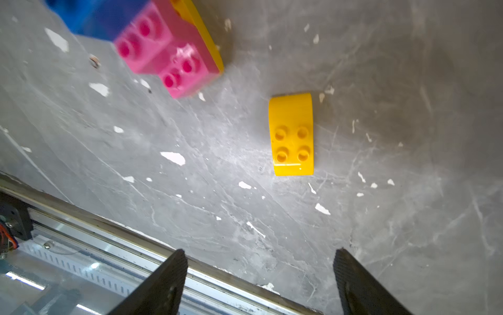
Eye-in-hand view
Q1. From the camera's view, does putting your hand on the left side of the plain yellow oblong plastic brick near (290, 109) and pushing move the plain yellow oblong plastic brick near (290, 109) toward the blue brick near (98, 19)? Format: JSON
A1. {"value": "no"}

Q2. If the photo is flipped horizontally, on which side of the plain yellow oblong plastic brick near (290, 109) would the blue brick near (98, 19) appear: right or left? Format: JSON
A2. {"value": "right"}

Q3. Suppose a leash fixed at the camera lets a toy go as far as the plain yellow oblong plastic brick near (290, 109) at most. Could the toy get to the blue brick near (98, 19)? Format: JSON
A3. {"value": "yes"}

